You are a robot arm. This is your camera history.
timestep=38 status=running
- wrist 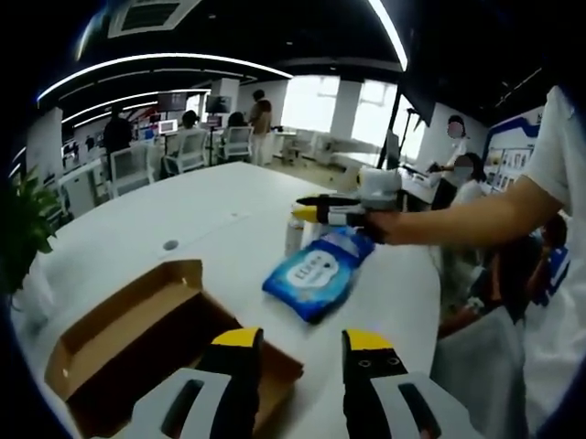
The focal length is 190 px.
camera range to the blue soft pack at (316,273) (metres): 0.344
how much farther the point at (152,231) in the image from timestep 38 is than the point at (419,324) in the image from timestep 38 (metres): 0.109
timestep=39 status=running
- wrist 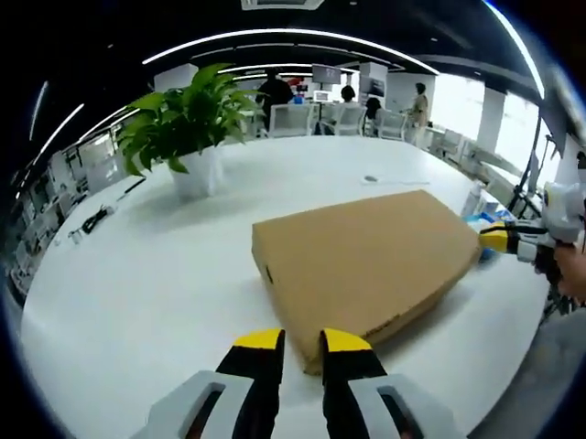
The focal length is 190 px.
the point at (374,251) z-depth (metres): 0.185
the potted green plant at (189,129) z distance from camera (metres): 0.310
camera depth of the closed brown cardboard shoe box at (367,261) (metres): 0.177
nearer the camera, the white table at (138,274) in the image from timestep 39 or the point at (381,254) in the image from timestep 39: point at (381,254) in the image from timestep 39
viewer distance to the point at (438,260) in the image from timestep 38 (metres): 0.524
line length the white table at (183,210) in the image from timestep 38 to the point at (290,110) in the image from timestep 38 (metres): 5.272
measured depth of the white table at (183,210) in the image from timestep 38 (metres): 0.540
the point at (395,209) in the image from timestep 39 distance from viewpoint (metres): 0.238
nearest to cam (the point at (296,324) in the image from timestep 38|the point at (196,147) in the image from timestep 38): point at (296,324) in the image from timestep 38
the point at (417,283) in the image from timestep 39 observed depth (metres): 0.156
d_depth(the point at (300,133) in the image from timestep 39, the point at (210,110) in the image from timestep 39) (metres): 1.648
